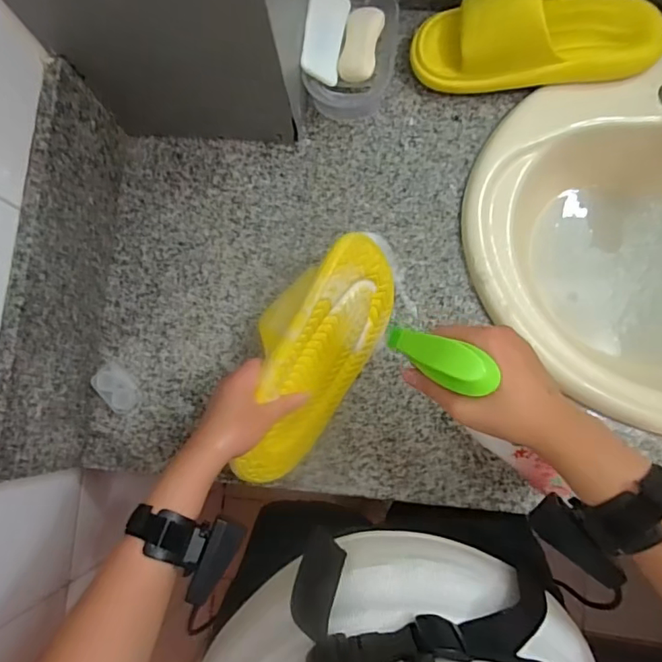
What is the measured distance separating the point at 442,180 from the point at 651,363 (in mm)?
337

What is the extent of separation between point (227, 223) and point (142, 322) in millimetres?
157

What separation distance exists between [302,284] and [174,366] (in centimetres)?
20.1

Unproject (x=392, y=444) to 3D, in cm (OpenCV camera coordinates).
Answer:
(6.8, 12.7, 57.1)

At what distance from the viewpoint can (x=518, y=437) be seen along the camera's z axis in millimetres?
382

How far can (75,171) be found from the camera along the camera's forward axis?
536 millimetres

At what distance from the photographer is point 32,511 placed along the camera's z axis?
1.730 ft

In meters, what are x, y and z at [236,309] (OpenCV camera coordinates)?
(-0.112, -0.026, 0.606)

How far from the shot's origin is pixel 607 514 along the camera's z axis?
35.6cm

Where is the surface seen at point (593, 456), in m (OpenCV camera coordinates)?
(0.183, 0.088, 0.363)

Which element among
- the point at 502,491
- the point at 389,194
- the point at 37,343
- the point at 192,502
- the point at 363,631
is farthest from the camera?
the point at 389,194

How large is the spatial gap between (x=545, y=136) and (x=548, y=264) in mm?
158

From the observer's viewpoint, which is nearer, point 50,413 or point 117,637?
point 117,637

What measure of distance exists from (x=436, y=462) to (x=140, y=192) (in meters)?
0.480

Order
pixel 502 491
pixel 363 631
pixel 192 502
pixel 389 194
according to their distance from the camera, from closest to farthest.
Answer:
pixel 363 631 < pixel 192 502 < pixel 502 491 < pixel 389 194

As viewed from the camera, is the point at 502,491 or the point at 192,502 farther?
the point at 502,491

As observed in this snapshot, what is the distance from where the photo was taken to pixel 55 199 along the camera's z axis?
506 mm

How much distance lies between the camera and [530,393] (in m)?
0.383

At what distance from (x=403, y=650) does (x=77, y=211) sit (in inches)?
20.01

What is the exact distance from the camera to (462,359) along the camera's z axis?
15.14 inches

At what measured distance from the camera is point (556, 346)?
576 millimetres

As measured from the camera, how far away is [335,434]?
57.6cm

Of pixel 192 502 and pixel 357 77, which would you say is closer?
pixel 192 502
